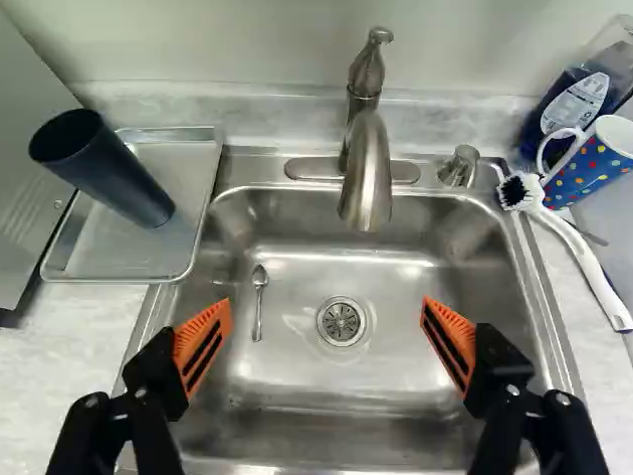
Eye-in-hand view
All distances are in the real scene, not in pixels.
Operator: Can you estimate how far the spot at column 338, row 444 is from the spot at column 495, row 20?
Robot: 65.6 cm
Operator: From the spot at column 196, row 164, how far is the spot at column 436, row 360?
Robot: 63.1 cm
Operator: Going by depth from the camera, is the spot at column 338, row 444 the nearer one relative to the spot at column 196, row 164? Return a boolean.
Robot: True
Operator: Verify: the spot at column 462, row 191 has smaller depth from the camera than the spot at column 495, row 20. Return a boolean.
Robot: False
Operator: how far away is the spot at column 470, row 24 from the camera in this shot
Robot: 34.7 cm
